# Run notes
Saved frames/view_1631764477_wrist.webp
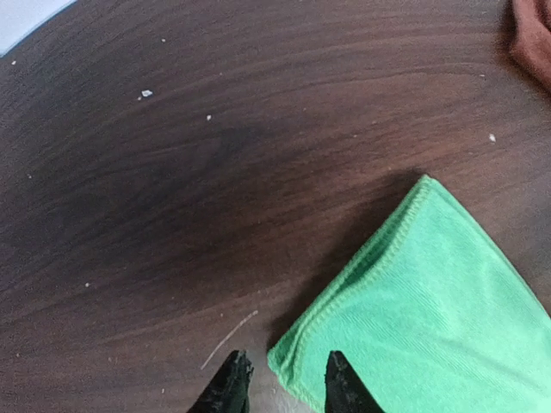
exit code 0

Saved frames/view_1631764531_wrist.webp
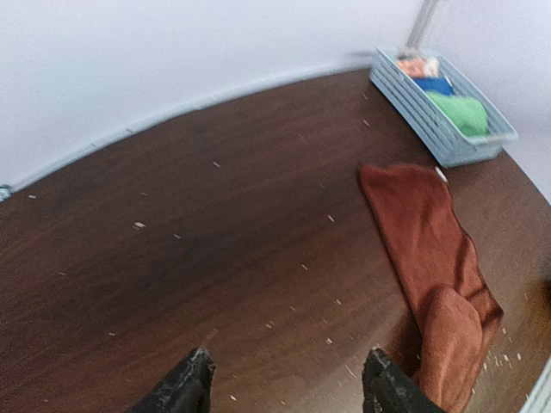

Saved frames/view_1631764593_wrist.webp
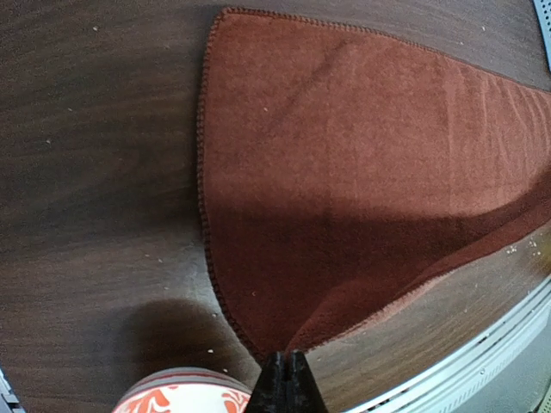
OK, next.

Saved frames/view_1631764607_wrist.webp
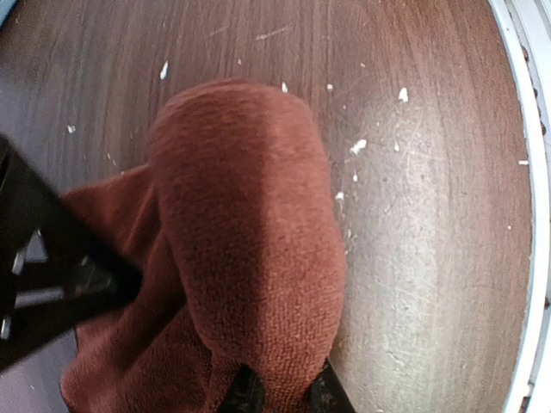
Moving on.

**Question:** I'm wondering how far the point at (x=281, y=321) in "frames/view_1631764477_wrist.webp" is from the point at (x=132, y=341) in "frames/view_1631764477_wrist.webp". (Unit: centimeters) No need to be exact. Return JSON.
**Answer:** {"answer_cm": 10}

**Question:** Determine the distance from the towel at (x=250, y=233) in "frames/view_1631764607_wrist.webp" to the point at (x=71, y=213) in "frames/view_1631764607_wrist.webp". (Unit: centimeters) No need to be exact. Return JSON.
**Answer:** {"answer_cm": 6}

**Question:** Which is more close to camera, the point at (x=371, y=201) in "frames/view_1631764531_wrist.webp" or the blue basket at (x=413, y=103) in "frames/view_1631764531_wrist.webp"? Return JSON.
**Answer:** {"answer": "point at (x=371, y=201) in \"frames/view_1631764531_wrist.webp\""}

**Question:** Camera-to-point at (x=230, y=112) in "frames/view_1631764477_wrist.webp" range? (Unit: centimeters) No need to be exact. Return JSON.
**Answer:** {"answer_cm": 18}

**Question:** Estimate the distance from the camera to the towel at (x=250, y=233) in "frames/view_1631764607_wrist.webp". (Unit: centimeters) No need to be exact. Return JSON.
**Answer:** {"answer_cm": 9}

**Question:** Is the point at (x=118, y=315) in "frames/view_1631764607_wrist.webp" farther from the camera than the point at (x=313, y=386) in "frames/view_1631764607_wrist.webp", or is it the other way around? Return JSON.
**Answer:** {"answer": "point at (x=118, y=315) in \"frames/view_1631764607_wrist.webp\""}

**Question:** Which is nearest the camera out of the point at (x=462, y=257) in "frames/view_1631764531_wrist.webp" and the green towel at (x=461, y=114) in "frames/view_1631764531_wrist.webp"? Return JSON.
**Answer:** {"answer": "point at (x=462, y=257) in \"frames/view_1631764531_wrist.webp\""}

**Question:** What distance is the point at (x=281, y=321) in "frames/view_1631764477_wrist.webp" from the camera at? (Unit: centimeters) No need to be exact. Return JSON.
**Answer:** {"answer_cm": 16}

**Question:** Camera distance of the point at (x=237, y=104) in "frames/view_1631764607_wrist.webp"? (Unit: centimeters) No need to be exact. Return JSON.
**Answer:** {"answer_cm": 10}

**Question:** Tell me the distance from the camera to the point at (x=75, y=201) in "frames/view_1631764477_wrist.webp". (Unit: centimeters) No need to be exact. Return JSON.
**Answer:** {"answer_cm": 18}

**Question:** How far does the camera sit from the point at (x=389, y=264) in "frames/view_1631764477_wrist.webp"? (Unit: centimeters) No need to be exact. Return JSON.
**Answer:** {"answer_cm": 16}

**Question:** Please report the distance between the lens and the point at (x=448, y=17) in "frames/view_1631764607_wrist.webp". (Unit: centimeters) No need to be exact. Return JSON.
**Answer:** {"answer_cm": 11}

